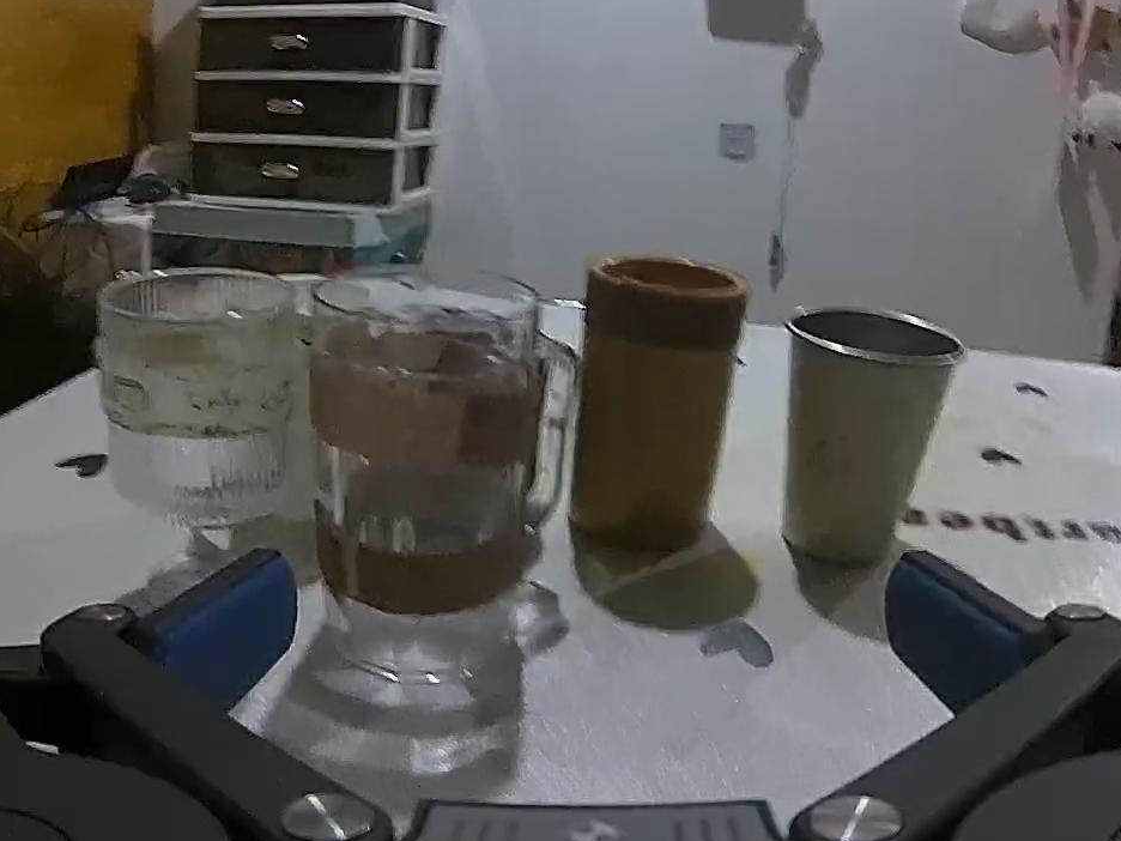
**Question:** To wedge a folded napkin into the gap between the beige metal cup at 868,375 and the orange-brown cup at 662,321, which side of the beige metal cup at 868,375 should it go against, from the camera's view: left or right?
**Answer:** left

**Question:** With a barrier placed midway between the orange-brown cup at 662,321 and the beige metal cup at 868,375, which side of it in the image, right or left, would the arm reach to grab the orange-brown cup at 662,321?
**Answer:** left

